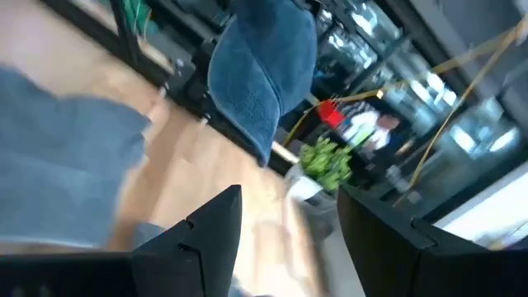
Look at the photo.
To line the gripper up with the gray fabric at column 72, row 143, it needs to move 199 millimeters to the left.
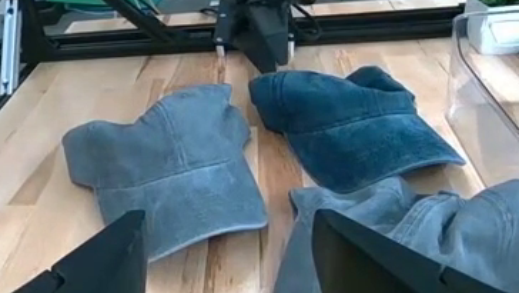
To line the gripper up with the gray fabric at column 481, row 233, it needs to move 180 millimeters to the right.
